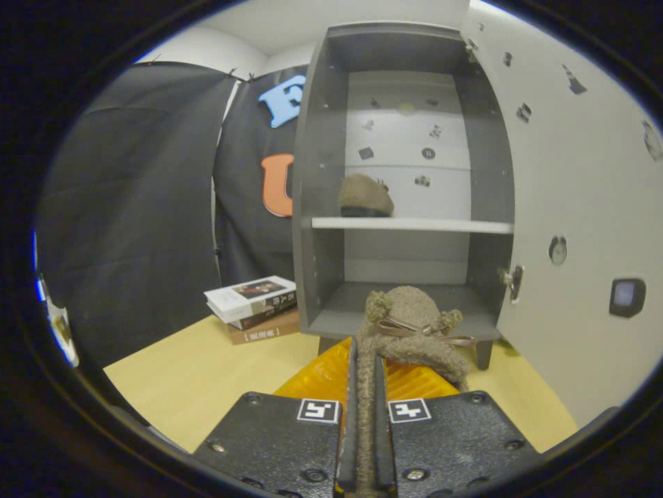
Looking through the camera, the spot at (x=234, y=317) is about 506 millimetres away.
Looking through the camera, the spot at (x=318, y=243) is about 443 millimetres away.
Looking through the camera, the open grey two-shelf cabinet at (x=318, y=207) is about 425 millimetres away.
Looking through the camera, the matching slipper at (x=364, y=196) is about 384 millimetres away.
Looking through the camera, the spot at (x=380, y=140) is about 547 millimetres away.
Looking through the camera, the spot at (x=202, y=209) is about 857 millimetres away.
The camera sees the spot at (x=369, y=141) at a depth of 556 millimetres.
The distance separating the matching slipper at (x=364, y=196) and the spot at (x=369, y=141) is roughly 301 millimetres.
